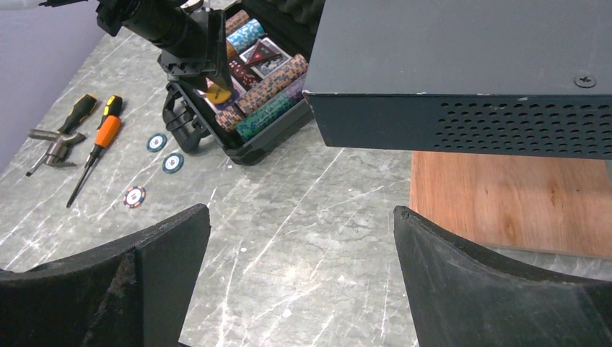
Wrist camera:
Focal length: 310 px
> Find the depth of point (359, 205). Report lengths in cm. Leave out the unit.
43.1
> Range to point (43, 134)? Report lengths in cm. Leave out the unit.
61.6
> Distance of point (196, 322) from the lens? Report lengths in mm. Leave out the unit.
410
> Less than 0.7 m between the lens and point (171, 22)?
Yes.
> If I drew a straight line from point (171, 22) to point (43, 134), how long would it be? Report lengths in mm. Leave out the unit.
450
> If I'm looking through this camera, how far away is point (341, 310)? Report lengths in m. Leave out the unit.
0.376
